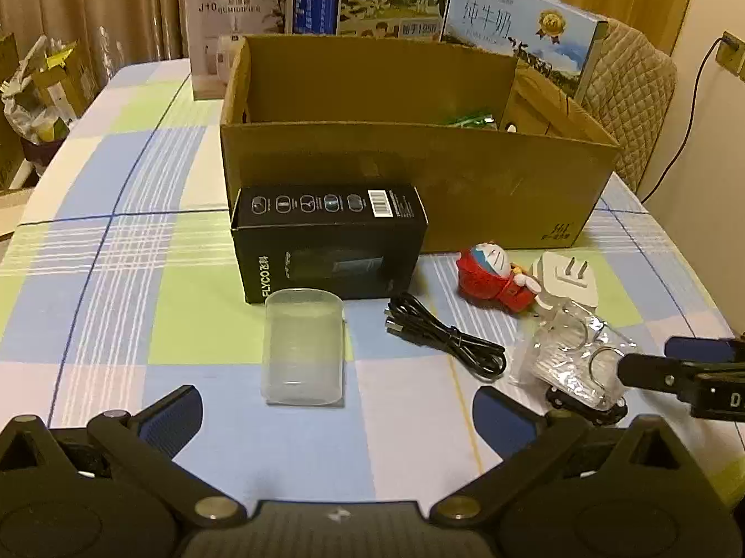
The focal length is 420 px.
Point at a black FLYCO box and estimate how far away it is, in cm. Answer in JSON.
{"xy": [329, 246], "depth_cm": 27.4}
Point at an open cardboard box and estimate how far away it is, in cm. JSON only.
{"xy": [497, 187], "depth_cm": 30.7}
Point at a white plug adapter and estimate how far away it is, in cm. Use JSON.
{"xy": [568, 282], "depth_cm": 31.3}
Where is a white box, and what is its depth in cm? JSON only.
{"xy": [234, 21], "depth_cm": 44.3}
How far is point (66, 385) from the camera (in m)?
0.247
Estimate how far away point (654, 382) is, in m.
0.176
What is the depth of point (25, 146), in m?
0.869
